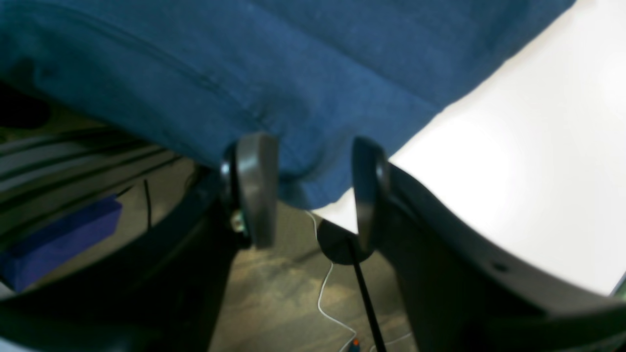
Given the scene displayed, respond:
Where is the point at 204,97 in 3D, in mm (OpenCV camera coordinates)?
(-56, -41, 138)

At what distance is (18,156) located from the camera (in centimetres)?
21.8

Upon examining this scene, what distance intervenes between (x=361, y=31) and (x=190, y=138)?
0.338 feet

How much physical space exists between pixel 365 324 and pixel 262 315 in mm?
400

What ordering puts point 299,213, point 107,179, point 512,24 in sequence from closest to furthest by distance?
point 512,24
point 107,179
point 299,213

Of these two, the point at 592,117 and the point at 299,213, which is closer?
the point at 592,117

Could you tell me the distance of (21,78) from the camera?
134 mm

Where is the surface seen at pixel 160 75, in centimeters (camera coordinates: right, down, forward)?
(-7.6, -5.0, 13.3)

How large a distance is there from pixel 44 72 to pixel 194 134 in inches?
3.08

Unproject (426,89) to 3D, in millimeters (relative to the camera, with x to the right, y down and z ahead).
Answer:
(58, -45, 137)

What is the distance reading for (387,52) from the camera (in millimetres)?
134

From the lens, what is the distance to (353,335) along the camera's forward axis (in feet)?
3.469

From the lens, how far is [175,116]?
0.457 ft

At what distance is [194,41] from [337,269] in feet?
3.102

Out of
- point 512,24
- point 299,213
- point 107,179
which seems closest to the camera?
point 512,24

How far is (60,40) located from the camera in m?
0.125

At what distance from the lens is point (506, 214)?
0.527ft

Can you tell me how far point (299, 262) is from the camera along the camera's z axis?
37.76 inches

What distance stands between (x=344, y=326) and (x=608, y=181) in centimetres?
106.7

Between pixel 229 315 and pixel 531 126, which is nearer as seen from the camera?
pixel 531 126

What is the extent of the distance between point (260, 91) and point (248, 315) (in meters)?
1.077

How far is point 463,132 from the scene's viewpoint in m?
0.146
